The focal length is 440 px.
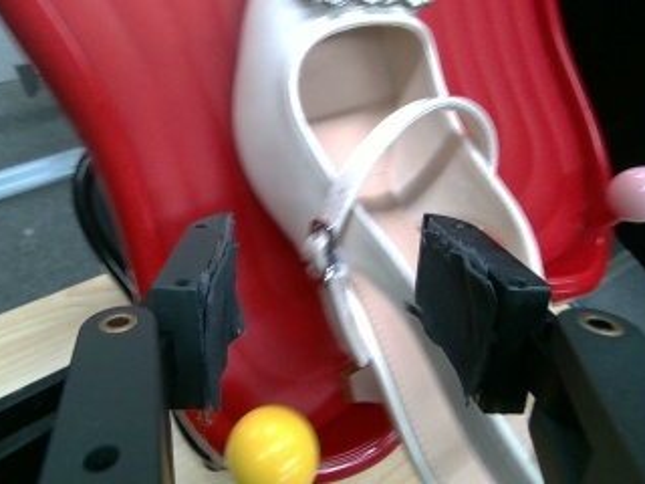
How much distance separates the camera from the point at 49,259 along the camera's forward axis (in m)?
1.098

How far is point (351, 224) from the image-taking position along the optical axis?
0.129 meters

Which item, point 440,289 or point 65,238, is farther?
point 65,238

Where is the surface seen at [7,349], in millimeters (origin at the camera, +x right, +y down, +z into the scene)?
(-332, 114, 430)

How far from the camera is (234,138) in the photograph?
167 millimetres

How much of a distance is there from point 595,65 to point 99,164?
1239 millimetres

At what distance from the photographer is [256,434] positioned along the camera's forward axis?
14.3 cm

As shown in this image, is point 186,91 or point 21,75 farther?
point 21,75

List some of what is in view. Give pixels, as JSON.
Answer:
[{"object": "shoe", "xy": [381, 172]}]

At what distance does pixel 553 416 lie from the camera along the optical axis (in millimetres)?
73

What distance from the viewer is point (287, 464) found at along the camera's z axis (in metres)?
0.140

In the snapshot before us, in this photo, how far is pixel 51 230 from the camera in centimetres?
113.0

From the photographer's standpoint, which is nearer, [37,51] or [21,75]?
[37,51]

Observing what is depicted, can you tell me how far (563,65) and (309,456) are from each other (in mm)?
262

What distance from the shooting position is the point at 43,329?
44.8 cm

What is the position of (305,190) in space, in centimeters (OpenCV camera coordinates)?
(-0.6, -1.7, 14.3)

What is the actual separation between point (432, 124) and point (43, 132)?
56.88 inches

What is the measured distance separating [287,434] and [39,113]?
152.0 centimetres
